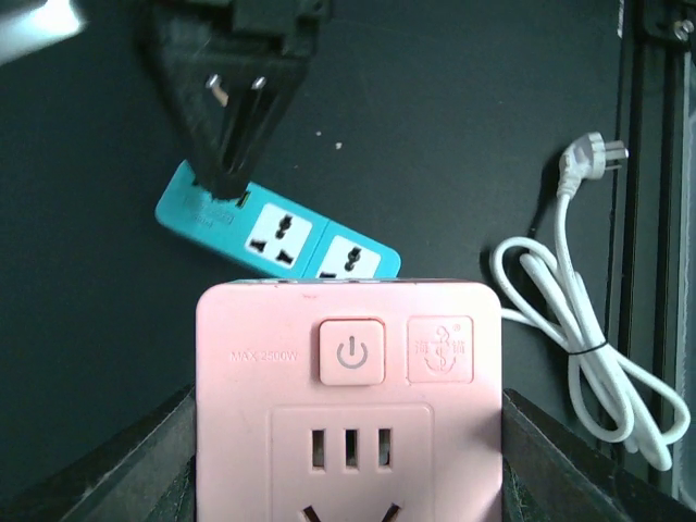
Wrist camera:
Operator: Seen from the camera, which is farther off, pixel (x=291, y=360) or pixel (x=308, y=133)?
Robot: pixel (x=308, y=133)
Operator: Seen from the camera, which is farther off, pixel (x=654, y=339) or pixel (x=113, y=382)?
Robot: pixel (x=654, y=339)
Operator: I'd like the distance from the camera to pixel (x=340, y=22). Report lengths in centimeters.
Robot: 33.8
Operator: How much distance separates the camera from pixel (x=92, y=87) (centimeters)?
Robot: 30.8
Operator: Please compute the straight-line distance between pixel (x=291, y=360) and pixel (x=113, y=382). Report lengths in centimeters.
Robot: 25.1
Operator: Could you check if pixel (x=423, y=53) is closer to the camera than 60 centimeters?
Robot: Yes.
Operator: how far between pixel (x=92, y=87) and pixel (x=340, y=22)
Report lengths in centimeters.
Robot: 19.4
